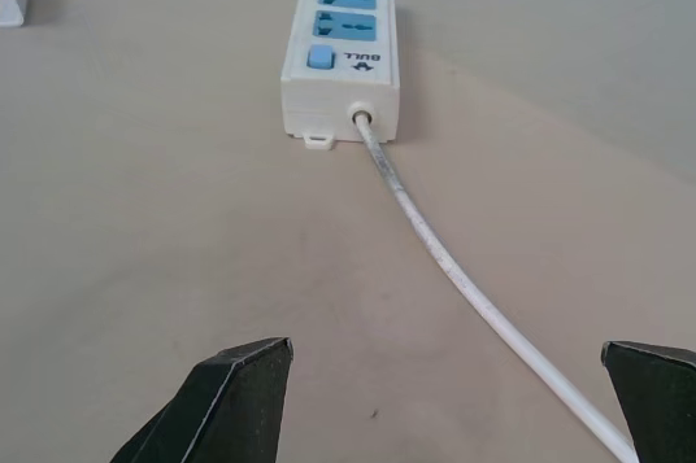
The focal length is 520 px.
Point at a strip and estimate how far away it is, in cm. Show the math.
Position in the image: (340, 57)
Endpoints: (282, 71), (399, 71)
Apparent size = 399 − 282 = 117 px
Real size ≈ 5.6 cm
Depth = focal length × real size / apparent size = 520 × 5.6 / 117 = 24.9 cm
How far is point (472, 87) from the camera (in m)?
0.316
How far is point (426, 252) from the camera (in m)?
0.230
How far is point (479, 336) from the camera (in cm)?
21.1
